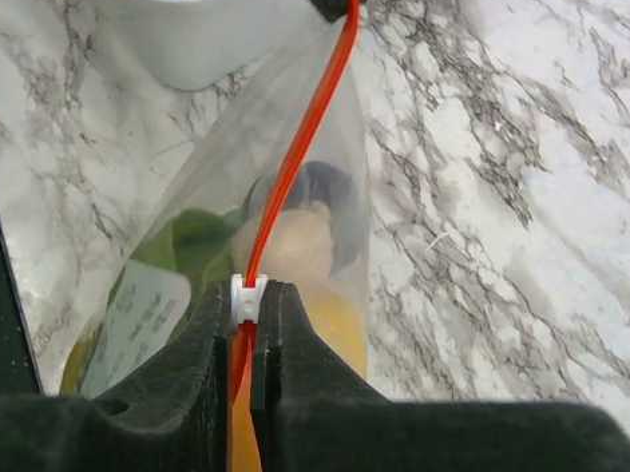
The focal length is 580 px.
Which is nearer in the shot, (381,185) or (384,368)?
(384,368)

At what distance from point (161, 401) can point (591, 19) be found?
1.952 feet

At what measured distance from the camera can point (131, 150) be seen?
43.7 centimetres

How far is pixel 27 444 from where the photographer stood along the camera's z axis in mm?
31

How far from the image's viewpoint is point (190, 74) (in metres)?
0.423

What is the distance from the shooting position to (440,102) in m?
0.493

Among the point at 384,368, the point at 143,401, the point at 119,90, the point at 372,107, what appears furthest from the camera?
the point at 372,107

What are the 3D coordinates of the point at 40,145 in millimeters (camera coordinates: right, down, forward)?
(-209, -69, 426)

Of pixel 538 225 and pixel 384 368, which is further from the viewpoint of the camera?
pixel 538 225

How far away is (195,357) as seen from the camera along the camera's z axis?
0.091 metres

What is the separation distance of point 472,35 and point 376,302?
0.265 meters

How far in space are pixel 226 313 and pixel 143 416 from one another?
7.8 cm

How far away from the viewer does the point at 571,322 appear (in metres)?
0.448

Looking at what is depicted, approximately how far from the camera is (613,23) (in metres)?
0.552

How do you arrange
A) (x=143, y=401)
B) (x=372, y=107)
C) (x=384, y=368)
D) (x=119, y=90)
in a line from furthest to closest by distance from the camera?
(x=372, y=107) > (x=119, y=90) > (x=384, y=368) > (x=143, y=401)

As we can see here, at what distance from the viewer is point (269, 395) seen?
8.3 centimetres

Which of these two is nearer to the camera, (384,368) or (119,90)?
(384,368)

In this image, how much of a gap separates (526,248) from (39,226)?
368mm

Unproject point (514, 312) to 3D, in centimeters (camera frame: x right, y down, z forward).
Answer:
(14.8, 5.7, 44.3)

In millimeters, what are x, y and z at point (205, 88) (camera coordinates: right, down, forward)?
(-89, -119, 462)

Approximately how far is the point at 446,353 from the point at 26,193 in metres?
0.328

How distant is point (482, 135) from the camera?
19.24 inches

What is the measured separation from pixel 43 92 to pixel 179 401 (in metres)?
0.437
